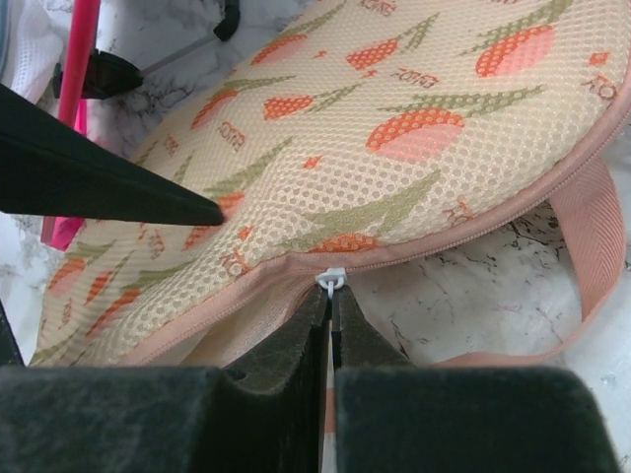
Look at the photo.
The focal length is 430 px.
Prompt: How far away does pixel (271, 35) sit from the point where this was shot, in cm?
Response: It's 29.2 cm away.

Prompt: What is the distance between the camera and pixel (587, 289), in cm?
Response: 14.9 cm from the camera.

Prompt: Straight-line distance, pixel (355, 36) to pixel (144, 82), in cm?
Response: roughly 22.9 cm

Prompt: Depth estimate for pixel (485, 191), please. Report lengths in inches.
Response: Approximately 4.7 in.

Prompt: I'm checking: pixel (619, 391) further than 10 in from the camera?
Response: No

